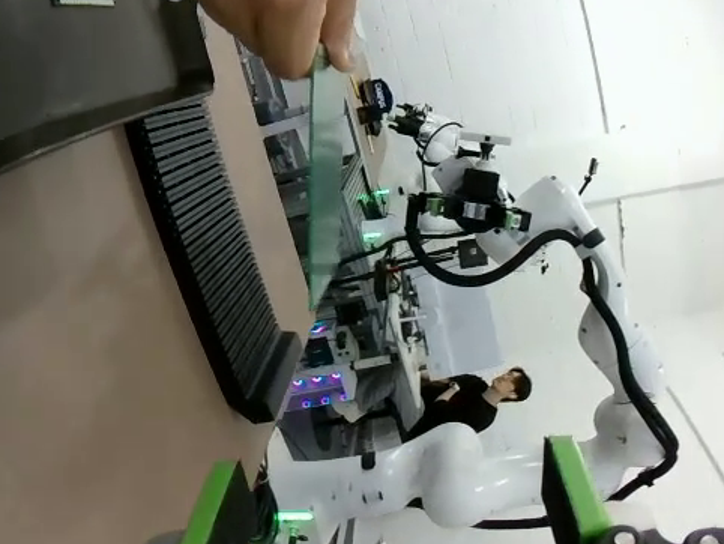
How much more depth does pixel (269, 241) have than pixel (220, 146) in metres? 0.13
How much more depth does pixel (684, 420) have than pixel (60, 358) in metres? 3.00
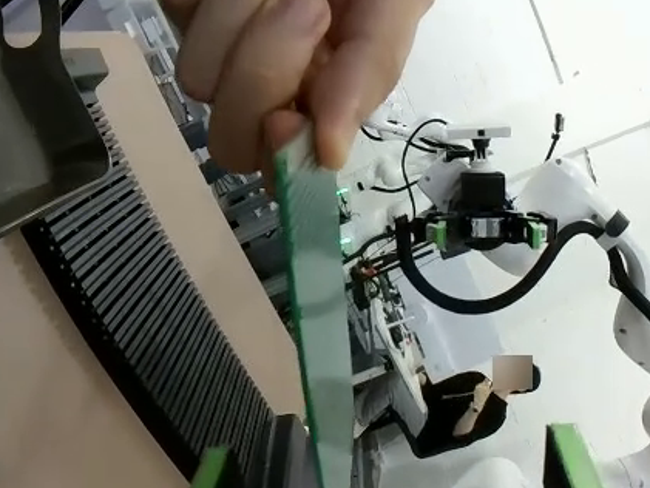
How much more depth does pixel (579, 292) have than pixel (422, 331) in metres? 1.94
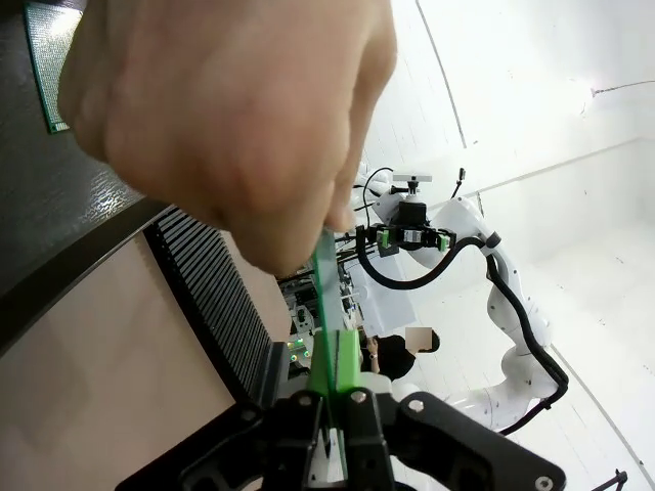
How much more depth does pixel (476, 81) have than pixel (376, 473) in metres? 3.58
